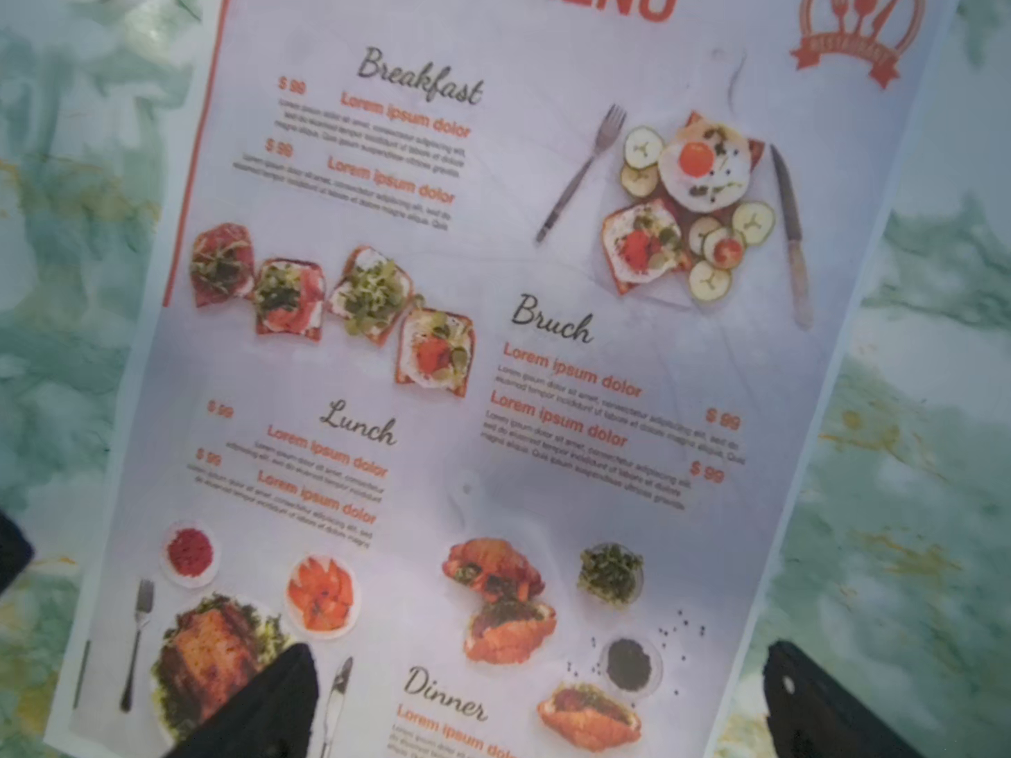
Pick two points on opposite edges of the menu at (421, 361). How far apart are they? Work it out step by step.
True size ≈ 20.5 cm
Opposite edges: (162, 294), (800, 460)
Size in the image = sqrt((800 - 162)^2 + (460 - 294)^2) = 659 px
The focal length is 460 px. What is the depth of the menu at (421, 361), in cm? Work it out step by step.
Distance = focal length * true size / size in the image = 460 * 20.5 / 659 = 14.3 cm
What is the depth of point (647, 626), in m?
0.135
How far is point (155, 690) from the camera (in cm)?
15.9
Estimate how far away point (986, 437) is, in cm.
12.3
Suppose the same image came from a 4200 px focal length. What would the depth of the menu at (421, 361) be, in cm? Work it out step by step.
Distance = focal length * true size / size in the image = 4200 * 20.5 / 659 = 130.7 cm
